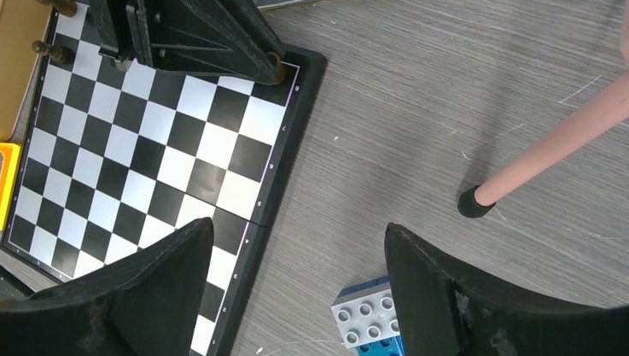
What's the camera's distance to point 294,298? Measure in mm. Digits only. 308
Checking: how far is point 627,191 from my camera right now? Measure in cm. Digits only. 24.4
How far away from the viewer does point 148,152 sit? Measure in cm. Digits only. 32.5
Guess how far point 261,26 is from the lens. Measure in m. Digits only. 0.238
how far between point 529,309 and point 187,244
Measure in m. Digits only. 0.097
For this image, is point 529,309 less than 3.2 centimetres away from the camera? no
